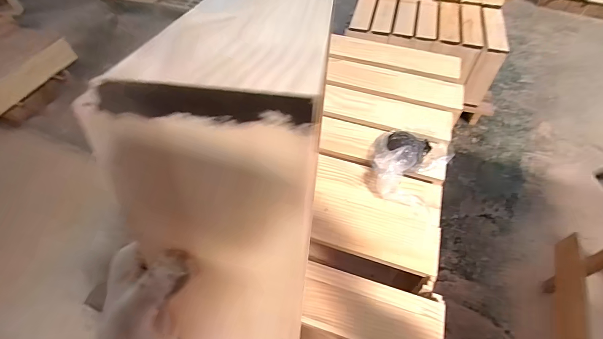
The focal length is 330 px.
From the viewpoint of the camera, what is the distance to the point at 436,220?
603 mm

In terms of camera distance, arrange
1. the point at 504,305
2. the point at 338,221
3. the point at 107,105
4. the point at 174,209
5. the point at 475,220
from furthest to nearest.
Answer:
the point at 475,220 > the point at 504,305 > the point at 338,221 > the point at 174,209 > the point at 107,105

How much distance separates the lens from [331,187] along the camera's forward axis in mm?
649

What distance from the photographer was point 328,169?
0.68 meters

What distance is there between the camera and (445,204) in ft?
5.35

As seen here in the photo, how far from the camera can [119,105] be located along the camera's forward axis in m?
0.15

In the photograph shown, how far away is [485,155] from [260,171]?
195.7cm

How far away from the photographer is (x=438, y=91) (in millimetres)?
827

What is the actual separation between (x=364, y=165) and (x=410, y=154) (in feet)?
0.30

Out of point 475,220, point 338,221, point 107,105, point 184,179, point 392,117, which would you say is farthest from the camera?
point 475,220

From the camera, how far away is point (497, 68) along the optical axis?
1.60 m

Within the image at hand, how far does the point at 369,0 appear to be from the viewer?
181.8cm

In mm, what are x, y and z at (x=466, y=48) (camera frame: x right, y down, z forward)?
(779, -572, 1548)

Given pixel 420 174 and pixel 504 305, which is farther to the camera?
pixel 504 305

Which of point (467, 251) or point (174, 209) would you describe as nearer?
point (174, 209)

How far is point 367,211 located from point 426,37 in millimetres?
1337

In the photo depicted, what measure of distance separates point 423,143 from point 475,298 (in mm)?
997

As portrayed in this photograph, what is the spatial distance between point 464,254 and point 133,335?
1496 millimetres

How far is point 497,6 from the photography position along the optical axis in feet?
5.83

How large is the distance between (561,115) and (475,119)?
23.93 inches

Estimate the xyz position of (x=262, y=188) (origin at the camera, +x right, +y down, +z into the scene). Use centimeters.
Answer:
(-2.1, 1.0, 17.6)

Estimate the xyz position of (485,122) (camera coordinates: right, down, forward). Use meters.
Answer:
(1.045, -0.265, 1.864)

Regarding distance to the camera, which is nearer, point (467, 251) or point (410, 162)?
point (410, 162)
